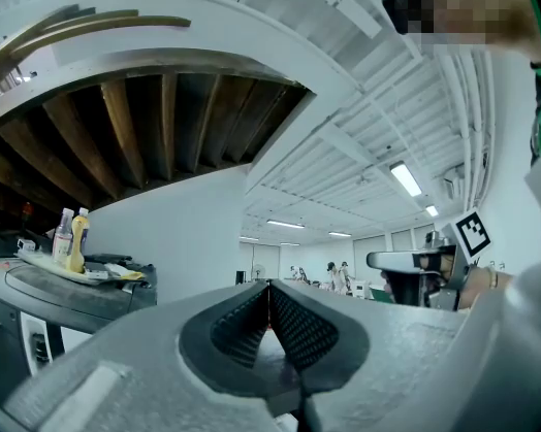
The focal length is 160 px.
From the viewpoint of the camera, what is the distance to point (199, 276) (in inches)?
60.22

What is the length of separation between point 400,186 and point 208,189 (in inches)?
120.03

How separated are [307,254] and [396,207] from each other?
3.646 metres

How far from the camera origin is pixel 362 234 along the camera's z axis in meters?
5.160

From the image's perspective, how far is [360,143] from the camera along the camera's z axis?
65.97 inches

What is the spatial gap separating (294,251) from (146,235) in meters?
5.581

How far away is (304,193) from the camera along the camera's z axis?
3.107 meters

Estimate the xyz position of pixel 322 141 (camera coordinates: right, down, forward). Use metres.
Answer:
(0.651, -0.918, 1.746)

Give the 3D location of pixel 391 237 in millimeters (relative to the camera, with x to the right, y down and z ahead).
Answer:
(4354, 850, 4781)

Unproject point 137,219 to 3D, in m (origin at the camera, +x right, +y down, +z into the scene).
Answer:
(-1.291, 0.052, 1.251)

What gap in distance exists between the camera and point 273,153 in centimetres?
164.1

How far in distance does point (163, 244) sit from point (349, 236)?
5.632 metres

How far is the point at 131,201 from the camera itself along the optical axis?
1.229 metres

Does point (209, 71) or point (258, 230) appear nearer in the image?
point (209, 71)

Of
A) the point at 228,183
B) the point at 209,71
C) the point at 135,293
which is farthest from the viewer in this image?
the point at 228,183

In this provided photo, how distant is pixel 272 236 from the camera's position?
5.248 m

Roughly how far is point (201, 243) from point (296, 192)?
2.096 metres

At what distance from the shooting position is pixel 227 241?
5.856 feet

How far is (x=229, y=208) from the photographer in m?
1.849

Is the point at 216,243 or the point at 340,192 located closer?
the point at 216,243

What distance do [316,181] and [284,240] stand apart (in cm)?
330.0

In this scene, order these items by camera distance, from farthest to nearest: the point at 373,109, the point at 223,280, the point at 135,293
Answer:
the point at 223,280 > the point at 373,109 > the point at 135,293

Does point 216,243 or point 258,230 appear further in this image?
point 258,230
